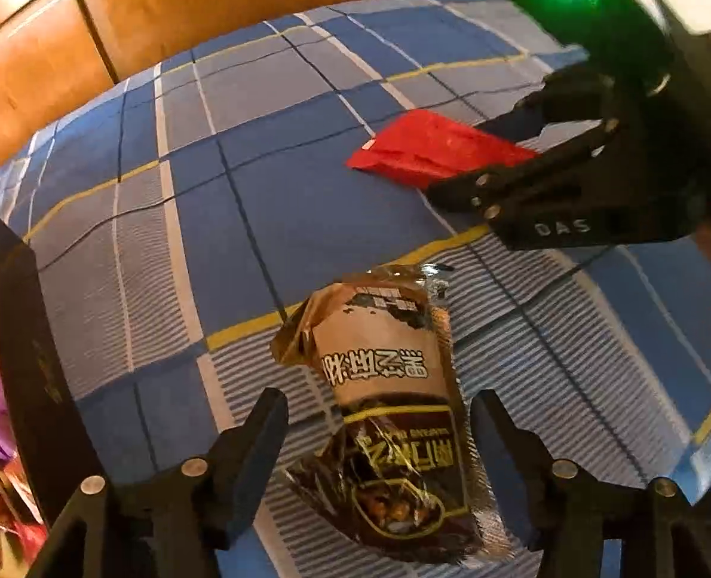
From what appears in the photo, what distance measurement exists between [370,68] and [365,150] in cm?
12.0

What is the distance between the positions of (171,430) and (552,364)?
0.550 feet

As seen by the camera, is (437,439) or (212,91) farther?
(212,91)

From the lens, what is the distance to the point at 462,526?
94 millimetres

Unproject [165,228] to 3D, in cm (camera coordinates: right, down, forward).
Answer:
(-11.2, -3.6, 19.4)

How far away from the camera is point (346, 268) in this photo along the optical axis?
173 mm

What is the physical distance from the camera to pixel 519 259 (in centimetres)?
16.9

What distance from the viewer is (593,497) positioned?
2.29 inches

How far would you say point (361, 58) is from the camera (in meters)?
0.279

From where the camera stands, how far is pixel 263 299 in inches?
6.56

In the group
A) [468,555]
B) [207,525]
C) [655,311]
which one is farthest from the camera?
[655,311]

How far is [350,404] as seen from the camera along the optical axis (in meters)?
0.108

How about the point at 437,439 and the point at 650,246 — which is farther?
the point at 650,246

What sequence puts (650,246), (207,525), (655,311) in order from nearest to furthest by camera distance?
(207,525) → (655,311) → (650,246)

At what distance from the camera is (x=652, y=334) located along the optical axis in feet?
0.466

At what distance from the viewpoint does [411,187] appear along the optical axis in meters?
0.198

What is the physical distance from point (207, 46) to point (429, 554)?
0.466 m

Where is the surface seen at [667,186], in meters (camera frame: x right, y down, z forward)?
(0.086, -0.030, 0.072)

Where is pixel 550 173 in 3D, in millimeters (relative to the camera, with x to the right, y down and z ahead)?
(74, -45, 121)

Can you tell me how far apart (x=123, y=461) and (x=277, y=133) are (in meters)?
0.214

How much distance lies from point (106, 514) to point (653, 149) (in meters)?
0.169

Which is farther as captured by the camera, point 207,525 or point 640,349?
point 640,349

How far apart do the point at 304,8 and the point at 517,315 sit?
0.471 m
